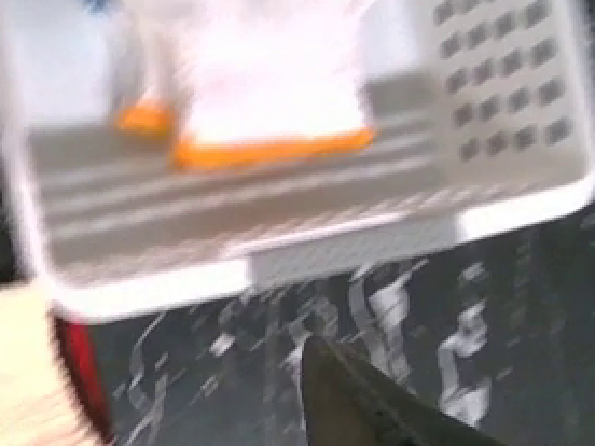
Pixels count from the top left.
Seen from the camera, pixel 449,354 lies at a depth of 15.4 inches.
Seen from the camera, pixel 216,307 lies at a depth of 13.5 inches.
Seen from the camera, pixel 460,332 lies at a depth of 15.6 inches.
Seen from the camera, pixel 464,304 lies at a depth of 15.6 inches.
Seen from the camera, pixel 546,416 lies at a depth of 16.3 inches.
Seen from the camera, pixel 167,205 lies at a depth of 13.1 inches.
